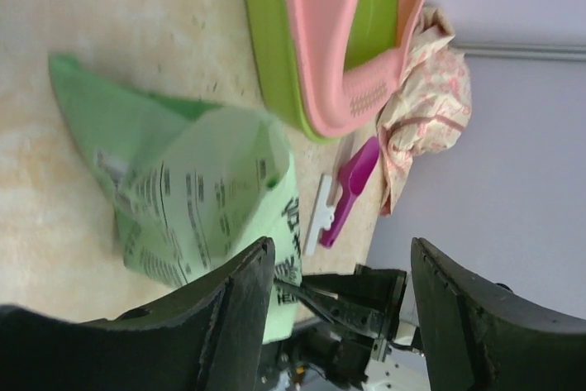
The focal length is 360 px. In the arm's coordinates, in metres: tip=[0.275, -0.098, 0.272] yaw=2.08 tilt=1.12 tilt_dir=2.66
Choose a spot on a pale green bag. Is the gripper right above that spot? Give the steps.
Pale green bag: at (188, 159)
Going straight down, the gripper lands at: (48, 163)
Error right in the picture ≈ 0.039 m
Error up in the picture ≈ 0.010 m
Picture right, in the arm's axes = (cos(yaw), sin(yaw)) = (cos(2.08), sin(2.08)) = (-0.487, 0.873)
Picture up, in the arm's axes = (-sin(yaw), cos(yaw)) = (-0.873, -0.487)
Move = error right × picture right + error up × picture up = 0.039 × (-0.487, 0.873) + 0.010 × (-0.873, -0.487) = (-0.028, 0.029) m
Goal = tip + move = (0.275, -0.098) + (-0.028, 0.029) = (0.247, -0.069) m
Length of the move = √((-0.028)² + 0.029²) = 0.040 m
Lined up (within 0.02 m)? 0.040 ≥ 0.02, so no
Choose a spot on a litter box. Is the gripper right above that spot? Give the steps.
Litter box: at (330, 43)
Going straight down, the gripper lands at: (48, 163)
Error right in the picture ≈ 0.223 m
Error up in the picture ≈ 0.093 m
Picture right, in the arm's axes = (cos(yaw), sin(yaw)) = (cos(2.08), sin(2.08)) = (-0.487, 0.873)
Picture up, in the arm's axes = (-sin(yaw), cos(yaw)) = (-0.873, -0.487)
Move = error right × picture right + error up × picture up = 0.223 × (-0.487, 0.873) + 0.093 × (-0.873, -0.487) = (-0.190, 0.149) m
Goal = tip + move = (0.275, -0.098) + (-0.190, 0.149) = (0.085, 0.051) m
Length of the move = √((-0.190)² + 0.149²) = 0.241 m
Lined up (within 0.02 m)? 0.241 ≥ 0.02, so no
